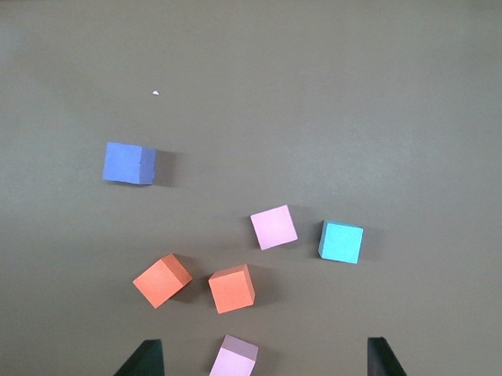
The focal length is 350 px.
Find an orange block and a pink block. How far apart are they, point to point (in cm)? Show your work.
Orange block: pixel (166, 277), depth: about 56.6 cm
Pink block: pixel (273, 226), depth: about 56.1 cm
Offset across the image: about 19.5 cm
Depth offset = 56.6 - 56.1 = 0.5 cm
Straight-line distance = sqrt(offset across the image^2 + depth offset^2) = sqrt(19.5^2 + 0.5^2) = 19.5 cm
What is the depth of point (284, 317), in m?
0.63
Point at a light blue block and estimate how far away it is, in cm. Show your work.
Pixel: (341, 239)
Opposite edges: (321, 239), (361, 245)
Size in the image = sqrt((361 - 321)^2 + (245 - 239)^2) = 40 px
Real size: about 6.4 cm
Distance = focal length * real size / size in the image = 350 * 6.4 / 40 = 56.0 cm
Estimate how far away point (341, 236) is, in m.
0.56
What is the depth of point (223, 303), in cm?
56.5
